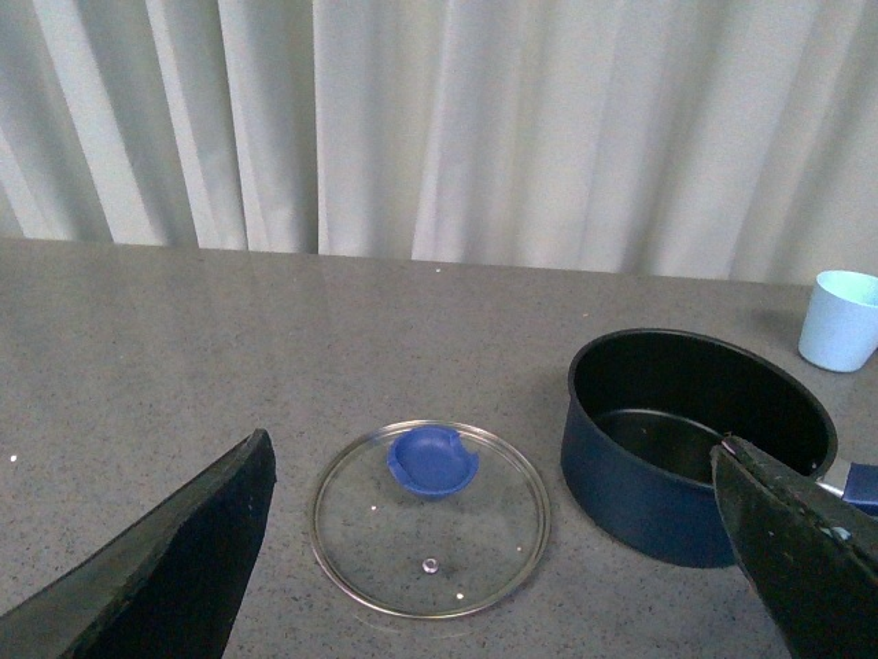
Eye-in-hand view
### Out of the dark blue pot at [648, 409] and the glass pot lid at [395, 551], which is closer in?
glass pot lid

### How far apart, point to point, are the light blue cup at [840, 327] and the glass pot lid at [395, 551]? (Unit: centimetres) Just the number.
47.1

